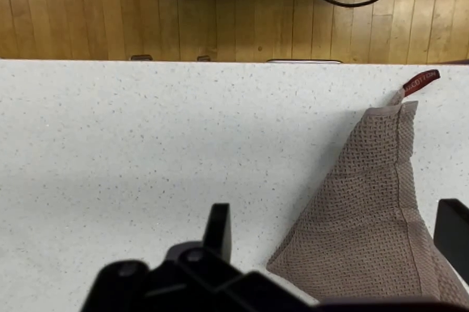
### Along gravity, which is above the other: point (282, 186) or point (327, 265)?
point (327, 265)

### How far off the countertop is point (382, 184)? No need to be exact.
3 centimeters

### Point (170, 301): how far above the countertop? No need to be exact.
29 centimeters

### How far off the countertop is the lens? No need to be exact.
38 centimeters

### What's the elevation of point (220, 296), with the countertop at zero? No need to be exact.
30 centimeters

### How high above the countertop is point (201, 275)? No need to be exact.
29 centimeters

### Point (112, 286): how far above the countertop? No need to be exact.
29 centimeters

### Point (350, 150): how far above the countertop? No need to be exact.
4 centimeters

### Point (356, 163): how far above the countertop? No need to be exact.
4 centimeters

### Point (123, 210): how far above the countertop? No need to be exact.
0 centimeters

